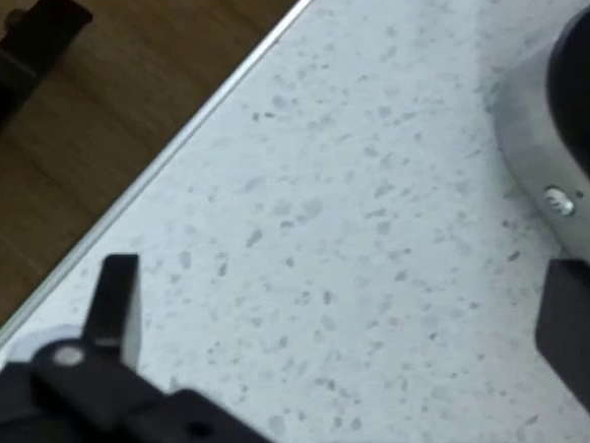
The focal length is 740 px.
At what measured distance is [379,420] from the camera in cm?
21.7

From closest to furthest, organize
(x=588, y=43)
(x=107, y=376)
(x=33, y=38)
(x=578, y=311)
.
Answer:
(x=107, y=376)
(x=578, y=311)
(x=588, y=43)
(x=33, y=38)

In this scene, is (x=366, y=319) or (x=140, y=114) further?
(x=140, y=114)

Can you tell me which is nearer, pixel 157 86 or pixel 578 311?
pixel 578 311

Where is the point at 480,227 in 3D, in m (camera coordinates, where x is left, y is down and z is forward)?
(-0.056, 0.002, 0.237)

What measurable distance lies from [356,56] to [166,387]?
11.7cm

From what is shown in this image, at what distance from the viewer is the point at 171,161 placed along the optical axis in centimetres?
21.5

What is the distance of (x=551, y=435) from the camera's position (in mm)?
231

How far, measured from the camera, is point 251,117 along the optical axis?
8.81 inches

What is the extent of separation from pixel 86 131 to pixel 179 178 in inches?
36.49

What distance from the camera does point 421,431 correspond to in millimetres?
220

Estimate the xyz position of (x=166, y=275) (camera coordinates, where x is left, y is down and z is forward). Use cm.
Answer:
(3.6, 1.5, 20.7)

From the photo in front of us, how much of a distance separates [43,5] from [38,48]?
0.063m

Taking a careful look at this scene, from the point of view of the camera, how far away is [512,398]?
22.9 centimetres

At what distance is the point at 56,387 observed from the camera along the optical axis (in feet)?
0.342

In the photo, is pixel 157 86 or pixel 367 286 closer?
pixel 367 286

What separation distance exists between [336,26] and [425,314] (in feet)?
0.305

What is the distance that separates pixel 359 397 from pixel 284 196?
6.1 cm

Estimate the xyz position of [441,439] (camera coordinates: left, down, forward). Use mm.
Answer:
(-41, 62, 221)

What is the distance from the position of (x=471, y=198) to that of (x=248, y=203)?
7.1 centimetres

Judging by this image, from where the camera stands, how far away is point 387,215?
0.230 meters

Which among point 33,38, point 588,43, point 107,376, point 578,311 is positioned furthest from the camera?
point 33,38

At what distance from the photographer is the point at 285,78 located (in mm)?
229
